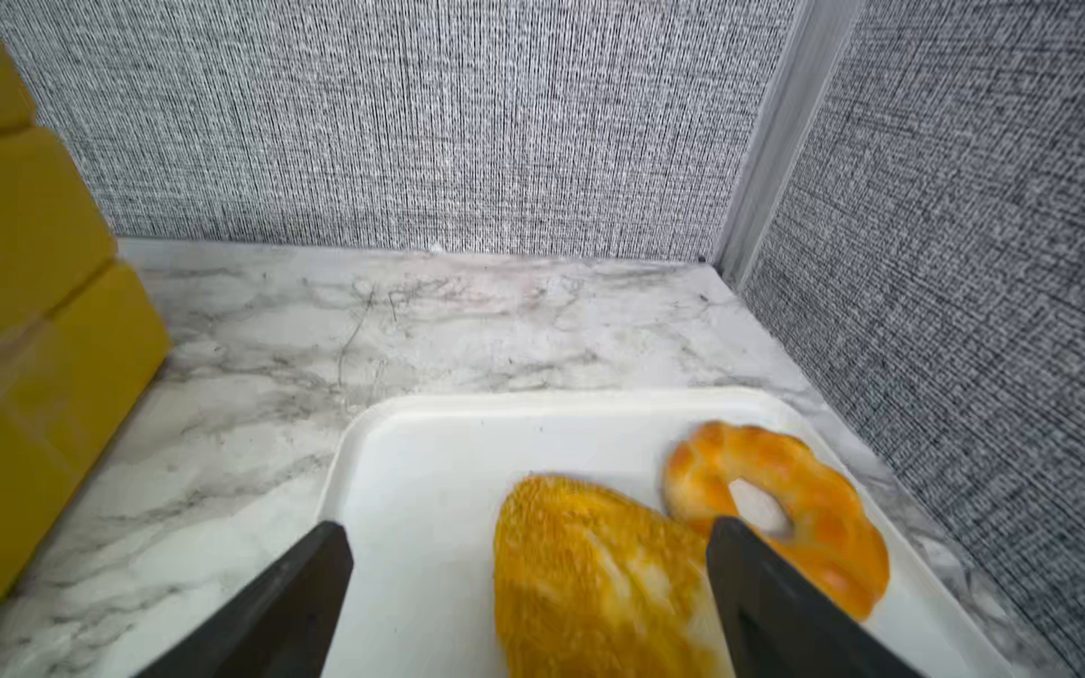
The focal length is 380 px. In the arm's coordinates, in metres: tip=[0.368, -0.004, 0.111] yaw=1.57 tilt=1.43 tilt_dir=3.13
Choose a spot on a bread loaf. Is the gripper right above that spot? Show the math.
Bread loaf: pixel (586, 576)
Where the gripper would land: (519, 654)
Offset right in the image: about 0.024 m
Offset up in the image: about 0.017 m
Image right, in the arm's axes = (cos(yaw), sin(yaw)) = (cos(1.57), sin(1.57)) = (0.001, 1.000)
Image up, in the arm's axes = (-sin(yaw), cos(yaw)) = (-1.000, 0.001)
Move = offset right * image right + offset up * image up = 0.024 * (0.001, 1.000) + 0.017 * (-1.000, 0.001) = (-0.017, 0.024) m
Goal = tip + move = (0.368, -0.004) + (-0.017, 0.024) = (0.351, 0.020) m
Distance to move = sqrt((-0.017)^2 + 0.024^2) = 0.029 m
Lined up (within 0.02 m)? 0.029 >= 0.02, so no
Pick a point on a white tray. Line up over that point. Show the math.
White tray: pixel (411, 458)
Where the gripper would land: (519, 654)
Offset right in the image: about -0.067 m
Offset up in the image: about 0.101 m
Image right, in the arm's axes = (cos(yaw), sin(yaw)) = (cos(1.57), sin(1.57)) = (0.001, 1.000)
Image up, in the arm's axes = (-sin(yaw), cos(yaw)) = (-1.000, 0.001)
Move = offset right * image right + offset up * image up = -0.067 * (0.001, 1.000) + 0.101 * (-1.000, 0.001) = (-0.101, -0.067) m
Goal = tip + move = (0.368, -0.004) + (-0.101, -0.067) = (0.267, -0.071) m
Distance to move = sqrt((-0.101)^2 + (-0.067)^2) = 0.121 m
Lined up before the move (within 0.02 m)? 0.121 >= 0.02, so no
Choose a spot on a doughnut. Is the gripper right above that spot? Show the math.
Doughnut: pixel (780, 499)
Where the gripper would land: (519, 654)
Offset right in the image: about 0.147 m
Offset up in the image: about 0.076 m
Image right, in the arm's axes = (cos(yaw), sin(yaw)) = (cos(1.57), sin(1.57)) = (0.001, 1.000)
Image up, in the arm's axes = (-sin(yaw), cos(yaw)) = (-1.000, 0.001)
Move = offset right * image right + offset up * image up = 0.147 * (0.001, 1.000) + 0.076 * (-1.000, 0.001) = (-0.076, 0.147) m
Goal = tip + move = (0.368, -0.004) + (-0.076, 0.147) = (0.292, 0.143) m
Distance to move = sqrt((-0.076)^2 + 0.147^2) = 0.165 m
Lined up (within 0.02 m)? 0.165 >= 0.02, so no
